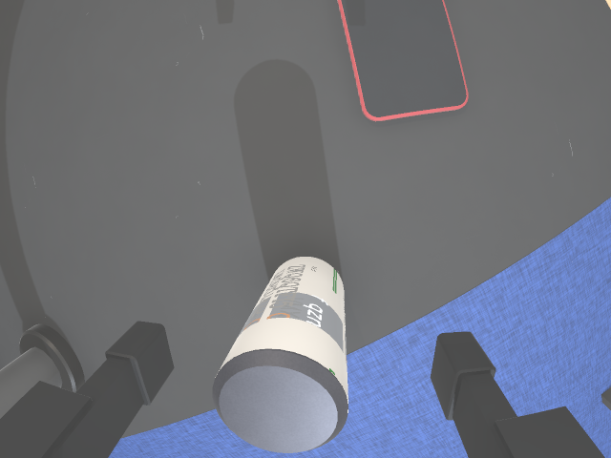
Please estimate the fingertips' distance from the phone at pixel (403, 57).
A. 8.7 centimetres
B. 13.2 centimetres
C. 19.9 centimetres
C.
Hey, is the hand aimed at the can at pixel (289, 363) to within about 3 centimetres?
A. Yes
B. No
A.
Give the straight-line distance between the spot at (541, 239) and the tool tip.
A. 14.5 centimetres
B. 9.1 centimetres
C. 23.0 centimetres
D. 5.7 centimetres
C.
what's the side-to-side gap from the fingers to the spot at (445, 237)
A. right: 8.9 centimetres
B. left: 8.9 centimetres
A.
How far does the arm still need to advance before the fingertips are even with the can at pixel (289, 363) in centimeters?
2.0 centimetres.
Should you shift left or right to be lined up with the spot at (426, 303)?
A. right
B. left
A.
